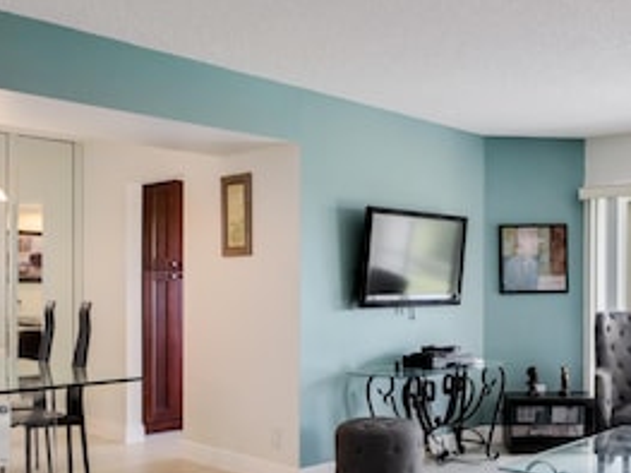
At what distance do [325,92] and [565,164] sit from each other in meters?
2.17

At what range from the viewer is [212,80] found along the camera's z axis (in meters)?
4.63

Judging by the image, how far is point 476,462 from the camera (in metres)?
5.27

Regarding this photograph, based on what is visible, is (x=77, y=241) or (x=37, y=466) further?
(x=77, y=241)

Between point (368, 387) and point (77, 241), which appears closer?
point (368, 387)

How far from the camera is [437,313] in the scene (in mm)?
5747

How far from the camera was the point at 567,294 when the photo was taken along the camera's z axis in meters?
5.94

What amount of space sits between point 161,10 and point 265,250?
186 cm

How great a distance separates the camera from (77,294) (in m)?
7.09

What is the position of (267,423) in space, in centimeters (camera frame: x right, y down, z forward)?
(-29, 122, 508)

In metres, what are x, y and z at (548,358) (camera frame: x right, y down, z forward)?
(1.88, 0.99, 5.98)

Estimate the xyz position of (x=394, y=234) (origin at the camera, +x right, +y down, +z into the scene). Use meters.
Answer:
(0.56, -0.01, 5.32)

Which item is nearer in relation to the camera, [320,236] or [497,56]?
[497,56]

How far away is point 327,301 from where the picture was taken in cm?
505

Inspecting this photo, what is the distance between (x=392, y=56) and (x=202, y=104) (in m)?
1.13

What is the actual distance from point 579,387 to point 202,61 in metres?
3.70

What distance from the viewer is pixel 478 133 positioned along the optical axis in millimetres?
6049

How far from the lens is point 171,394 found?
6803mm

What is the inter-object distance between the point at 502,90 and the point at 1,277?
4.58m

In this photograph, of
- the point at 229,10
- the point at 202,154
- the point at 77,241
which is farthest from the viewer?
the point at 77,241

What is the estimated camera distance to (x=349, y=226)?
17.0 ft

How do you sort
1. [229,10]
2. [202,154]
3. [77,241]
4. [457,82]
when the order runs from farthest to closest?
[77,241], [202,154], [457,82], [229,10]

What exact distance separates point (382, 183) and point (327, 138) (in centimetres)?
54
